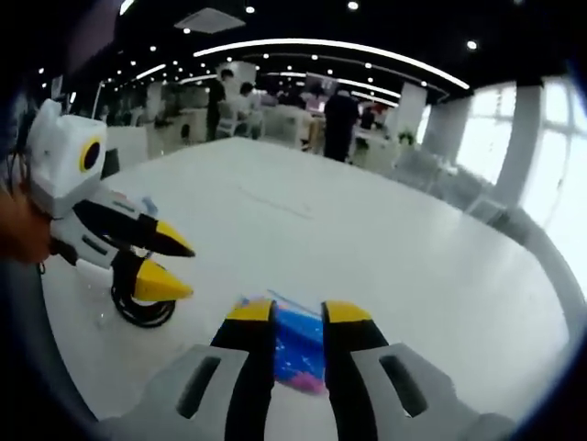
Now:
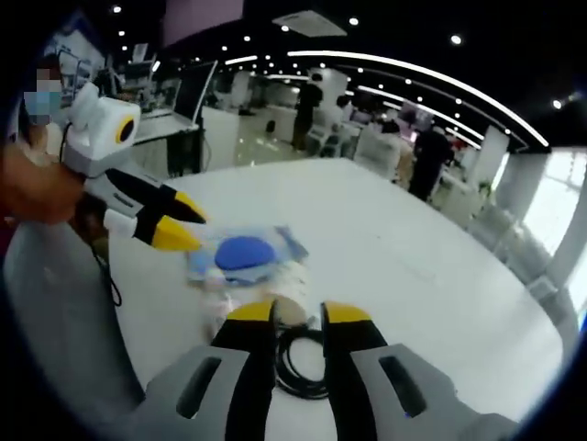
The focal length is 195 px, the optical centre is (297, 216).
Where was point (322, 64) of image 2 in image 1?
[229, 59]
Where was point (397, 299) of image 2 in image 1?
[249, 231]
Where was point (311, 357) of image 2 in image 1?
hidden
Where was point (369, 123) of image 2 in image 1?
[277, 105]
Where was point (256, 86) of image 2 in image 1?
[169, 95]
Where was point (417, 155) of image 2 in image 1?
[326, 122]
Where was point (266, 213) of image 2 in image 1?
[141, 192]
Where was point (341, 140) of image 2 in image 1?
[250, 126]
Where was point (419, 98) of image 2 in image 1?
[329, 71]
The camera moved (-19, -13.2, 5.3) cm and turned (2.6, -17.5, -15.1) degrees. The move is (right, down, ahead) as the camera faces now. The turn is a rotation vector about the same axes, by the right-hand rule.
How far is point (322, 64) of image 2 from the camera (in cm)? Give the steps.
Match in image 1: (229, 59)
Lens distortion: too large to triangulate
Estimated depth ≈ 452.2 cm
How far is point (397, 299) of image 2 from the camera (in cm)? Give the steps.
Match in image 1: (249, 231)
Lens distortion: too large to triangulate
Estimated depth ≈ 33.5 cm
